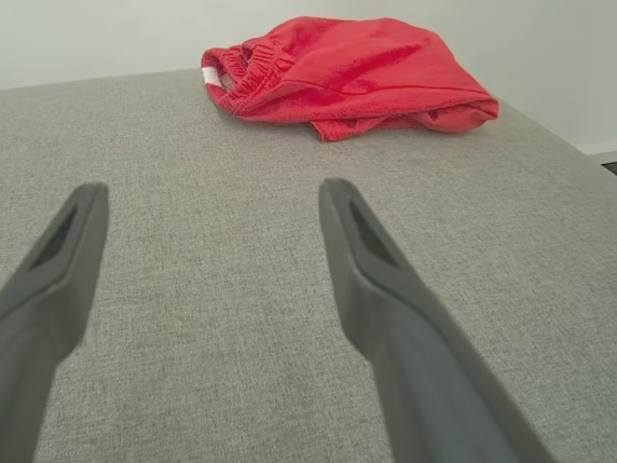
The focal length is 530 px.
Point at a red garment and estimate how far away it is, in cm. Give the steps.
Location: (354, 76)
Edges: (205, 79), (474, 79)
Size in pixels = 474 - 205 = 269 px
Real size ≈ 19.9 cm
Depth = focal length * real size / size in pixels = 530 * 19.9 / 269 = 39.2 cm
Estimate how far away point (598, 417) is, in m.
0.19
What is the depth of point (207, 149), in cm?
34.9
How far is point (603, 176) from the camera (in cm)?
33.4
